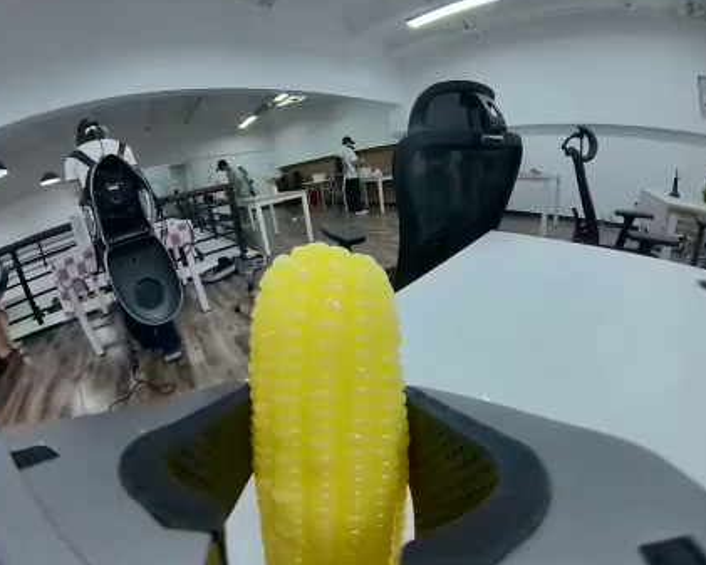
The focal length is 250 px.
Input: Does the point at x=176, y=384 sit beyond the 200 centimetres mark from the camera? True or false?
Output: false
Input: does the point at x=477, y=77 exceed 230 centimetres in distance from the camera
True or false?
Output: true
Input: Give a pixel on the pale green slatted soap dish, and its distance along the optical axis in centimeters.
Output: I can't find the pale green slatted soap dish in this picture.
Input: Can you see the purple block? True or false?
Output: false
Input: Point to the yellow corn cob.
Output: x=324, y=440
